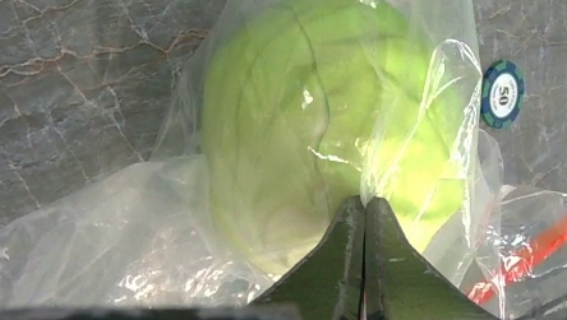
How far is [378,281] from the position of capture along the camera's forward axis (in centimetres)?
8.9

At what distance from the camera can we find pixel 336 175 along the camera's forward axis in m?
0.145

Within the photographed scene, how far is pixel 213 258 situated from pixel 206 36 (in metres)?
0.086

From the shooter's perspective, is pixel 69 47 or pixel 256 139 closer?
pixel 256 139

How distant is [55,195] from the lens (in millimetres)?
197

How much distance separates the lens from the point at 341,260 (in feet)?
0.326

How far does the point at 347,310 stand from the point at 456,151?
0.099 metres

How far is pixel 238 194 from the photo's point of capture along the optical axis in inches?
6.45

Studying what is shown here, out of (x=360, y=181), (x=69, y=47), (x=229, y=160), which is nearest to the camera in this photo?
(x=360, y=181)

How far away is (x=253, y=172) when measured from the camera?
0.159 m

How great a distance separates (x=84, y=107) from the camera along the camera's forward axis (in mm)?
196

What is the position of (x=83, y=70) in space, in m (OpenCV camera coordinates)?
(-0.065, -0.030, 0.194)

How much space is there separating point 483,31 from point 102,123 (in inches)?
8.00

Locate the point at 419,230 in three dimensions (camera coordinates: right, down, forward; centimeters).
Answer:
(4.1, 2.1, 16.1)

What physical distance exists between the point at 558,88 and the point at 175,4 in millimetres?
262

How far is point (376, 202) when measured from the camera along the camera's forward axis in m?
0.140

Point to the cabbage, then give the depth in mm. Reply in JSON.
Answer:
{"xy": [321, 115], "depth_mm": 148}

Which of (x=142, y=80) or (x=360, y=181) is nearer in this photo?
(x=360, y=181)
